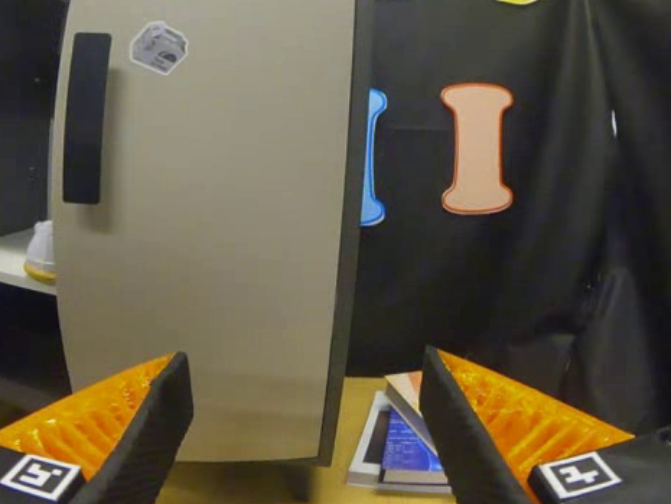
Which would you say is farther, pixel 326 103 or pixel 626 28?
pixel 626 28

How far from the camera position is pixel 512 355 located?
3.353ft

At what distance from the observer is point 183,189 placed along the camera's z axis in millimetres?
355

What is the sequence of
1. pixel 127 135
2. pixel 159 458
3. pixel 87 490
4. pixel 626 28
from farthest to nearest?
1. pixel 626 28
2. pixel 127 135
3. pixel 159 458
4. pixel 87 490

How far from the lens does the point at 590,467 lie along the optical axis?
76mm

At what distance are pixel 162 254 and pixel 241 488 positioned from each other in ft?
1.288

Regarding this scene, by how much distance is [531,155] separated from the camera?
0.932 m

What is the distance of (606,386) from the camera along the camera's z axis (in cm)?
85.9

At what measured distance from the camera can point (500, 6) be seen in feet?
2.808

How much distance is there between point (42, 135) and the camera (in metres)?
0.621

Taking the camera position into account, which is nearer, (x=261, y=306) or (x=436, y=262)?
(x=261, y=306)

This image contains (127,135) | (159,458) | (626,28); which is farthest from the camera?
(626,28)

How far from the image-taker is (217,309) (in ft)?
1.278

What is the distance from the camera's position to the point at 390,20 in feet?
2.744

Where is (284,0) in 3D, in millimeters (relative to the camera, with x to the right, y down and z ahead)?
(-40, -232, 325)

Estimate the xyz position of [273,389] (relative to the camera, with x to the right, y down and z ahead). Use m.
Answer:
(-0.056, 0.151, 0.423)

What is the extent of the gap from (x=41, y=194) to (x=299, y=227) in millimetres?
535

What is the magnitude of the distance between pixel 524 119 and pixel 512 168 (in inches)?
4.98

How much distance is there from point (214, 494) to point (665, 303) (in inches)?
33.73

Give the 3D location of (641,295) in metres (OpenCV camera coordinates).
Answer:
(0.644, 0.138, 0.823)

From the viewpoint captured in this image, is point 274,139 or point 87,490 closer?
point 87,490

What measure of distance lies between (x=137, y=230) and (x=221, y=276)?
0.083 m

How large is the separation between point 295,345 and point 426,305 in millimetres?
624
